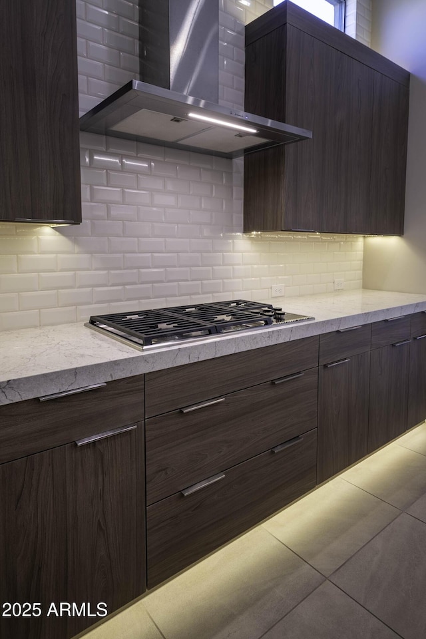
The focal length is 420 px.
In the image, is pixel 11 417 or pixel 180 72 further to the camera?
pixel 180 72

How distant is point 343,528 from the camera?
2.07m

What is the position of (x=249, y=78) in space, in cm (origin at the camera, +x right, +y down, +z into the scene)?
(21, -142, 249)

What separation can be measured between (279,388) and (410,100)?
100 inches

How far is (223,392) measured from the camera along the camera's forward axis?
1677 millimetres

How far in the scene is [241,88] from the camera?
2.52 m

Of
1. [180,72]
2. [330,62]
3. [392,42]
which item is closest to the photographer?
[180,72]

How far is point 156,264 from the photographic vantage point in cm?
222

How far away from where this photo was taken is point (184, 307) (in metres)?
2.22

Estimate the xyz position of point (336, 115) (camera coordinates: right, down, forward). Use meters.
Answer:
(0.75, -1.24, 2.57)

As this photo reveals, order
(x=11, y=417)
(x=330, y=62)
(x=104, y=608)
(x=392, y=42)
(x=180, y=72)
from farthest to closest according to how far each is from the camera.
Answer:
(x=392, y=42) → (x=330, y=62) → (x=180, y=72) → (x=104, y=608) → (x=11, y=417)

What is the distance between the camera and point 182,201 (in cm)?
230

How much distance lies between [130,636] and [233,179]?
226cm

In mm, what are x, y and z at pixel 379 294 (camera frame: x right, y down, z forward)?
(1251, -187, 3168)

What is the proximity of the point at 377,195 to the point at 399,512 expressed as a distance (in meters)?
2.04

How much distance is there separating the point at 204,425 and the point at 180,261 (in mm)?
1008

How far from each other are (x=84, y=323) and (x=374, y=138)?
2.30 meters

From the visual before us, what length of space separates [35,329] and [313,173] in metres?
1.75

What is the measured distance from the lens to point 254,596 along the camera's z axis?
167 cm

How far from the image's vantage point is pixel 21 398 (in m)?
1.17

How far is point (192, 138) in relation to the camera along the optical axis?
2084mm

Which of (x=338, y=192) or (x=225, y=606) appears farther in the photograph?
(x=338, y=192)
